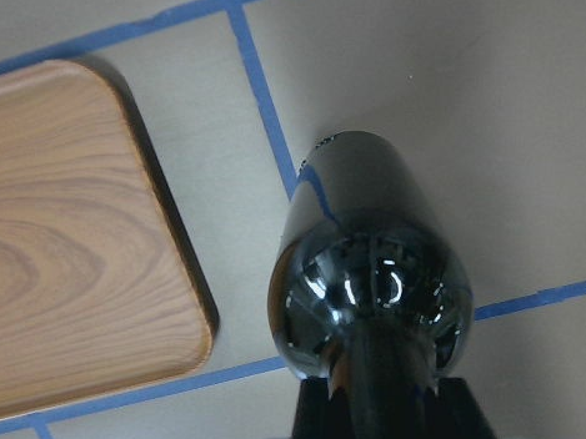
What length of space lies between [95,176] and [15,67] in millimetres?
86

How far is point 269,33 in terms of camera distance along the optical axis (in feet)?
1.216

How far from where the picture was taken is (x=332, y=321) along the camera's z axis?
186 millimetres

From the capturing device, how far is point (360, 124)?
1.253 ft

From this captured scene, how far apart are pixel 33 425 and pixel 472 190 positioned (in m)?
0.399

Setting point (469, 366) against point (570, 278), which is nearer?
point (570, 278)

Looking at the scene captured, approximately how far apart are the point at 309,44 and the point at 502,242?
0.189 m

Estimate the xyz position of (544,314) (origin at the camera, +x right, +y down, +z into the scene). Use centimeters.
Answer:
(18.2, 6.9, 40.7)

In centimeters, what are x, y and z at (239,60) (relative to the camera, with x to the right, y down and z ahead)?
(-3.5, -10.4, 37.9)

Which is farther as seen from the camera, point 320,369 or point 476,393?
point 476,393

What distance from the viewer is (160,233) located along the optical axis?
41.2 centimetres

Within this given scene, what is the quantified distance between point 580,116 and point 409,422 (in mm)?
297

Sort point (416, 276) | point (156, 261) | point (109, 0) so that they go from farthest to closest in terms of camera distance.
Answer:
point (156, 261), point (109, 0), point (416, 276)

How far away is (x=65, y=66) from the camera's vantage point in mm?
384

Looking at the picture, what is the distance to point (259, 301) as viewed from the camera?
0.432 metres

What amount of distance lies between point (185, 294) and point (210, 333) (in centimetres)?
3.6

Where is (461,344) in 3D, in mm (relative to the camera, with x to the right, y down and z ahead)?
(60, 45, 204)

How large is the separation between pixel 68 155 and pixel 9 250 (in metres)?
0.090

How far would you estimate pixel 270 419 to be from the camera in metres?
0.466

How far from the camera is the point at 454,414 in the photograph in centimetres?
13.6

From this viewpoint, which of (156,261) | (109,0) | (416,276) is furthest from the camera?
(156,261)

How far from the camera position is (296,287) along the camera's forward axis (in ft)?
0.649

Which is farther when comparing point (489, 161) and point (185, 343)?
point (185, 343)
